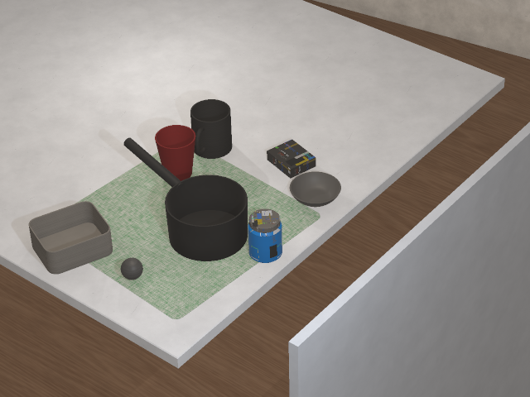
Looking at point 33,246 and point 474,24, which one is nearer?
point 33,246

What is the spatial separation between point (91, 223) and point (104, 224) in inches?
3.24

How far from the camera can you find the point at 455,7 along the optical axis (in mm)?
5139

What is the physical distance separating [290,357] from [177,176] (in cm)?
78.0

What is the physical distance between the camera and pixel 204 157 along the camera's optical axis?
310.8cm

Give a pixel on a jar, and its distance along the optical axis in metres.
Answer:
[265,236], 2.775 metres

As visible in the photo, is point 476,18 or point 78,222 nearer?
point 78,222

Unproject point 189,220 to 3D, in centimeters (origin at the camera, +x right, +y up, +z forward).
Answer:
(-16.0, -4.6, 293.3)

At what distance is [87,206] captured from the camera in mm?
2908

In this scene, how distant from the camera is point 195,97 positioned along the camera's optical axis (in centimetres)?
329.9

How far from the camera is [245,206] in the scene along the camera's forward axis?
282.1 cm

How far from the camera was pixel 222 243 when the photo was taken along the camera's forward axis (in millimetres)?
2812

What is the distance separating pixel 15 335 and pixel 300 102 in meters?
1.271

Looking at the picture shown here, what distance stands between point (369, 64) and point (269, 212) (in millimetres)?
736

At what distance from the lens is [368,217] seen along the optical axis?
440.9 cm

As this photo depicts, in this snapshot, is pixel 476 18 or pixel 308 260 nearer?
pixel 308 260

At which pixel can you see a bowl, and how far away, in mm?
(315, 188), 3007 mm

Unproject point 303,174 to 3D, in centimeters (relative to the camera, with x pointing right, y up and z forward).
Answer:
(8.4, 5.1, 300.5)

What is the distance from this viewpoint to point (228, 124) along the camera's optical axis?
3075 millimetres
